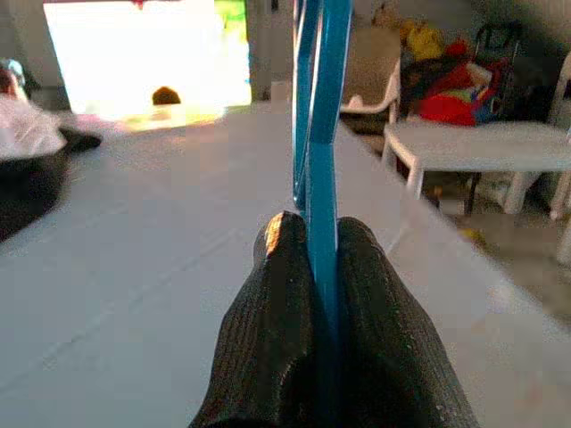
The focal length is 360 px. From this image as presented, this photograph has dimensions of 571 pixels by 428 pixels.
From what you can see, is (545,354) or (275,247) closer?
(275,247)

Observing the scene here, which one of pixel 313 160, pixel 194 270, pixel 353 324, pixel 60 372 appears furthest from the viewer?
pixel 194 270

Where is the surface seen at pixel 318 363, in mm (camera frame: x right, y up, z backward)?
(6, -28, -66)

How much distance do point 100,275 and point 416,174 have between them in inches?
47.09

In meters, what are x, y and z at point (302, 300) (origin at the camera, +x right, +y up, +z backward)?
(0.003, -0.016, -0.064)

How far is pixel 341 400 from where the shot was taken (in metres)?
0.065

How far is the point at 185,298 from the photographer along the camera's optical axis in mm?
207

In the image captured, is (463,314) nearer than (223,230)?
Yes

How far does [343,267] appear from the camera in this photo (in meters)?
0.073

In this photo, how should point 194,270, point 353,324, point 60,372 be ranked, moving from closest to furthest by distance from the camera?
point 353,324
point 60,372
point 194,270

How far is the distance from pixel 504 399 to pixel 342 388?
0.126 metres

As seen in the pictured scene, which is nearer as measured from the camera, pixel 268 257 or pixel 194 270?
pixel 268 257

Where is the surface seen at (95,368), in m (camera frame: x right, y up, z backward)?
(-0.086, -0.072, -0.164)

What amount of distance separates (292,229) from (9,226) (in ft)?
0.980

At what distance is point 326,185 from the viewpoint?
8.3cm

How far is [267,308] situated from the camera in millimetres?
61

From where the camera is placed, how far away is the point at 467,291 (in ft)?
0.698

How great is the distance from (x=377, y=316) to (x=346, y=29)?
0.195ft

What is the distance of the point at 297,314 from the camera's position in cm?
6.1

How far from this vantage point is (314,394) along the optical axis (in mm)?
62

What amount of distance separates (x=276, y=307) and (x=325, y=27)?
0.193 feet

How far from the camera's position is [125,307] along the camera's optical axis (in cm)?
20.0
